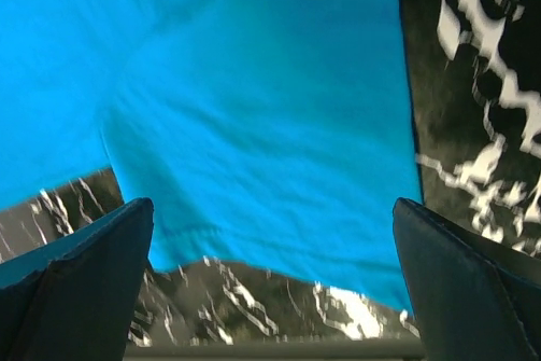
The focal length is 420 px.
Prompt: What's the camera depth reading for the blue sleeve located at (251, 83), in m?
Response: 0.183 meters

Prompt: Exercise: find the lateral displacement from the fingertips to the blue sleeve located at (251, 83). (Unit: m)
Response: left: 0.009 meters

